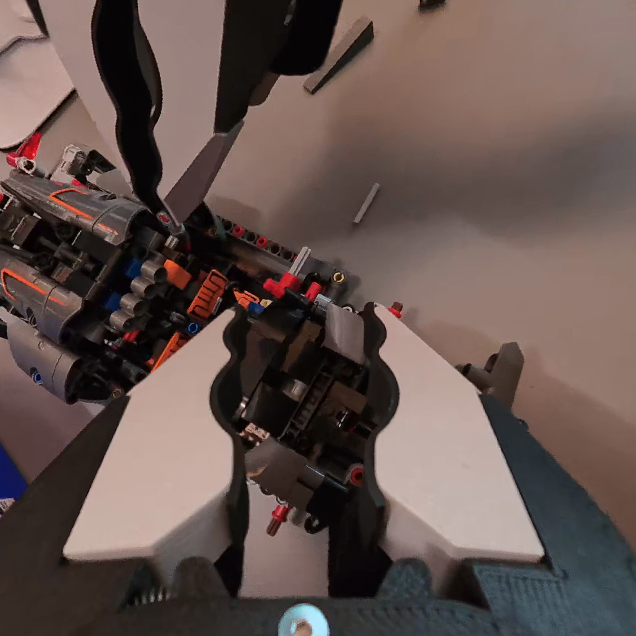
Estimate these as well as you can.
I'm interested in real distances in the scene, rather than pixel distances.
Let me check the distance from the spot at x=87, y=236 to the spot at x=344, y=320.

~12 cm

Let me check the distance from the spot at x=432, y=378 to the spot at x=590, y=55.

~21 cm

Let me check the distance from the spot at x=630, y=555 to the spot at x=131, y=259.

~18 cm

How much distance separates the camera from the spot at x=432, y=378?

~10 cm

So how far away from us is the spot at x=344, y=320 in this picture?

~16 cm

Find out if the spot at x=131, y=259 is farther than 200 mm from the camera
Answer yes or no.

no

